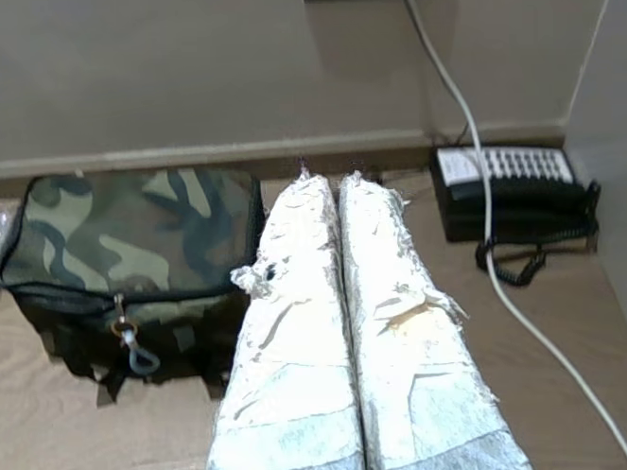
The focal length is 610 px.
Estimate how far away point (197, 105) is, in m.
0.918
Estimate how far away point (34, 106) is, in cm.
91.4
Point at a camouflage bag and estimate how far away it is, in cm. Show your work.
Location: (126, 247)
Edge pixels: (124, 173), (133, 375)
Size in the image = sqrt((133 - 124)^2 + (375 - 173)^2) = 202 px
Actual size: about 26.2 cm
Distance = focal length * actual size / size in the image = 610 * 26.2 / 202 = 79.1 cm
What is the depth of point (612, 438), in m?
0.711
